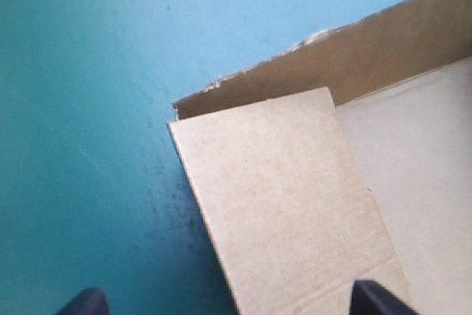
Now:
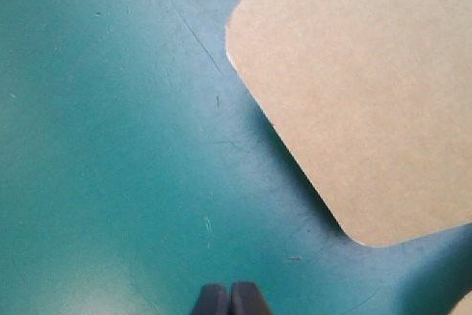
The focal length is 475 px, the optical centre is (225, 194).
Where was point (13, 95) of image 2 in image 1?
out of view
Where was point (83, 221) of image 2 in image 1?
out of view
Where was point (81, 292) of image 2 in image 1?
out of view
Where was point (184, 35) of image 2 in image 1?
out of view
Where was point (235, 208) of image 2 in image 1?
out of view
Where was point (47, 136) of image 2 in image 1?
out of view
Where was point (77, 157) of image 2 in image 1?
out of view
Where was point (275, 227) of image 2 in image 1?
out of view
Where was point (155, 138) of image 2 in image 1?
out of view
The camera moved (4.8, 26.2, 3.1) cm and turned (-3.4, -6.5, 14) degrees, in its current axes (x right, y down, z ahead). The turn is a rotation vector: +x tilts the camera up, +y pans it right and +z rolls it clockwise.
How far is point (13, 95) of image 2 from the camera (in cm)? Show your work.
Match in image 1: out of view, so can't triangulate
Estimated depth ≈ 28.5 cm
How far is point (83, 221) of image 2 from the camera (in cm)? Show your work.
Match in image 1: out of view, so can't triangulate
Estimated depth ≈ 27.6 cm
